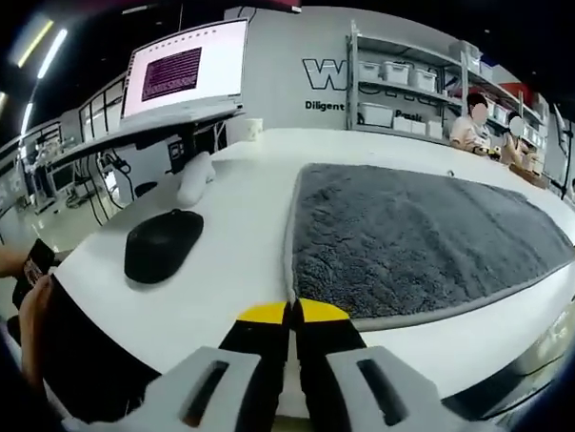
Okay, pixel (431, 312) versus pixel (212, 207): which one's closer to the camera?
Pixel (431, 312)
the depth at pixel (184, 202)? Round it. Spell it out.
Twenty-five centimetres
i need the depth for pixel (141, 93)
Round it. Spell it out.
Thirty-three centimetres
